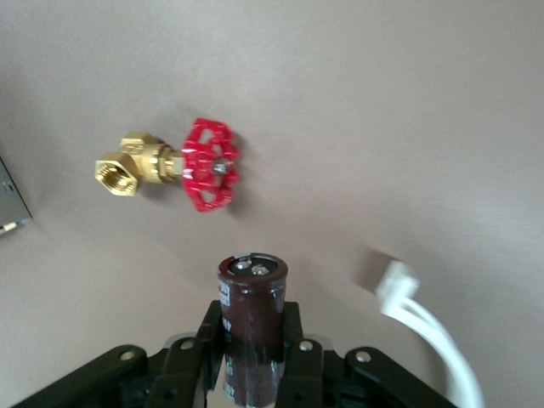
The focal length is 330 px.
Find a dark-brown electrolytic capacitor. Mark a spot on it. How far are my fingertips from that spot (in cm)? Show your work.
Where the fingertips would meet: pixel (254, 332), depth ≈ 16.4 cm
Dark-brown electrolytic capacitor: pixel (252, 297), depth ≈ 12.5 cm
Forward = object depth − fingertip depth = 12.5 − 16.4 = -3.9 cm
Right of the fingertips ≈ 0.2 cm
Down from the fingertips ≈ -2.8 cm
Straight-line distance = √(forward² + right² + down²) = √((-3.9)² + 0.2² + (-2.8)²) = 4.8 cm
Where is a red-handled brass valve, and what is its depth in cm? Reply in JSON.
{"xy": [191, 166], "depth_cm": 16.2}
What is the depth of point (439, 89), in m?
0.184
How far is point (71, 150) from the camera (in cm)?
22.1
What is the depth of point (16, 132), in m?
0.223
